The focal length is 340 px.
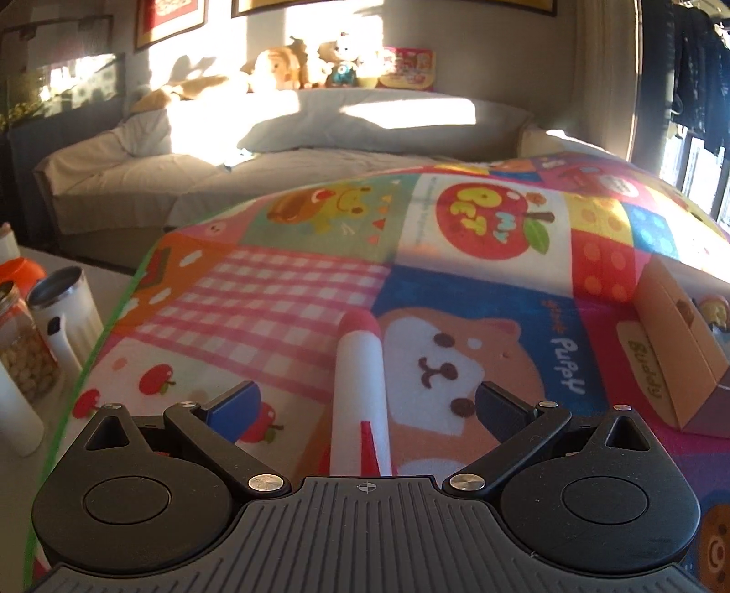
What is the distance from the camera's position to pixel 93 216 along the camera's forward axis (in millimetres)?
1118

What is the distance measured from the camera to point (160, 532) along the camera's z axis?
40 millimetres

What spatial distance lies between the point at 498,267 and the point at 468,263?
33mm

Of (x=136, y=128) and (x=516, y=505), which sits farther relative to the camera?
(x=136, y=128)

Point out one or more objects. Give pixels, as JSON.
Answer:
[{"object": "white marker", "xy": [363, 388]}]

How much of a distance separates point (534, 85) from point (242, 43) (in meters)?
1.483

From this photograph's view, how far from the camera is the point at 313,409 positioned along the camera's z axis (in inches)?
7.84

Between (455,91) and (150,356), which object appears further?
(455,91)

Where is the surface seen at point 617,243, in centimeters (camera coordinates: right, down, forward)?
(30.8, -6.9, 33.1)

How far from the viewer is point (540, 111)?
3.779 ft

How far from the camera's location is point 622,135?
77.6 centimetres

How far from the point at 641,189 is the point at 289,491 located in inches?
24.67

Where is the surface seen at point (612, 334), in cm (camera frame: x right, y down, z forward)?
(23.6, 3.3, 26.5)

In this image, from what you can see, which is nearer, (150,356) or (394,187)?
(150,356)

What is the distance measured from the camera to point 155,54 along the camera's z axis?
1.455m

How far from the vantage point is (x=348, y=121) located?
1.263 meters

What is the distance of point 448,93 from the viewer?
1.263 metres

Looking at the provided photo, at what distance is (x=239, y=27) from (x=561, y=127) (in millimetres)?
1674
